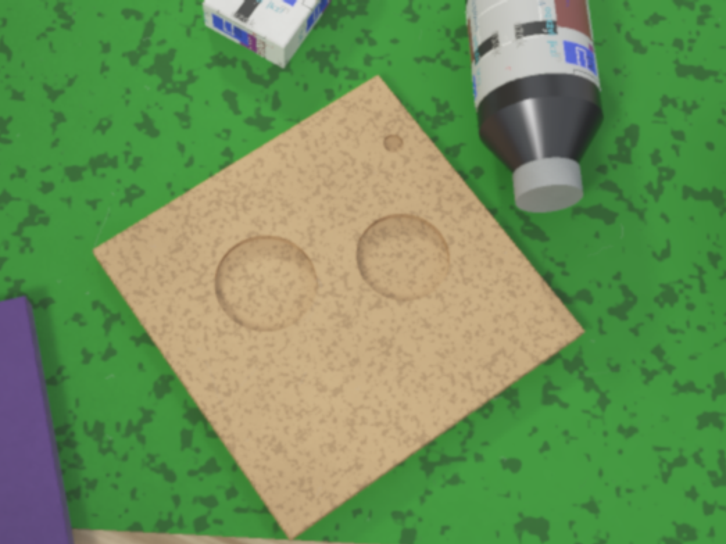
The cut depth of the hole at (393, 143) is 0.3 cm.
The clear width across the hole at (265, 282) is 4.7 cm.
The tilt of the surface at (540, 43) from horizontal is 8°.
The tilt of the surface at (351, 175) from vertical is 90°.
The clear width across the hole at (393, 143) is 1.0 cm.
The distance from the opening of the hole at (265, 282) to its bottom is 0.5 cm.
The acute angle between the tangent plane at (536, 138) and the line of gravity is 50°.
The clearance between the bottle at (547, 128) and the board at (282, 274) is 1.3 cm.
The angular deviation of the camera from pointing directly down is 21°.
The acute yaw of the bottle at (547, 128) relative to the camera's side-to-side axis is 87°.
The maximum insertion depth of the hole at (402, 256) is 0.5 cm.
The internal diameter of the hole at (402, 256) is 4.4 cm.
